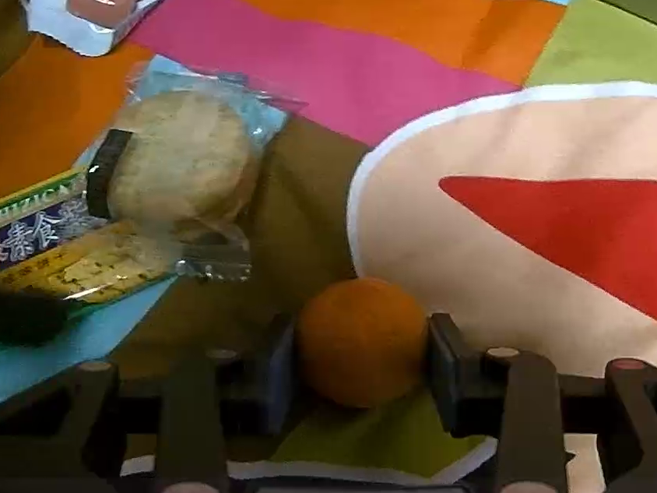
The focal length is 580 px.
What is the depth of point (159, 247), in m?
0.161
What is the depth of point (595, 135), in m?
0.171
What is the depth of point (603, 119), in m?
0.172
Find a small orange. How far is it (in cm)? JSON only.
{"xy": [362, 336], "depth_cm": 12.8}
